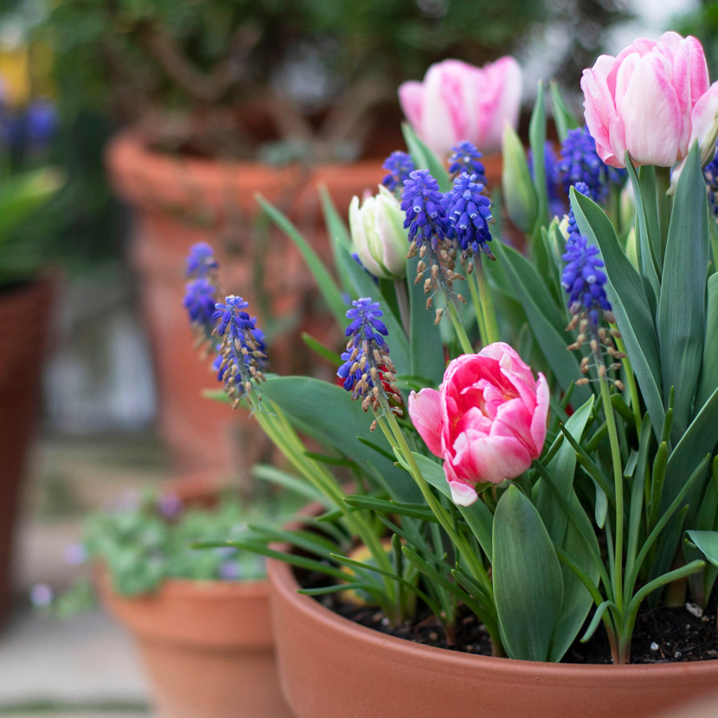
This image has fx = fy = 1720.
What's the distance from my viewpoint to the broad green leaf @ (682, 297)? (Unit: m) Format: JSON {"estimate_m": 0.840}
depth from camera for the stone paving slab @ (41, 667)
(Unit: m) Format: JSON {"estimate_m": 1.609}
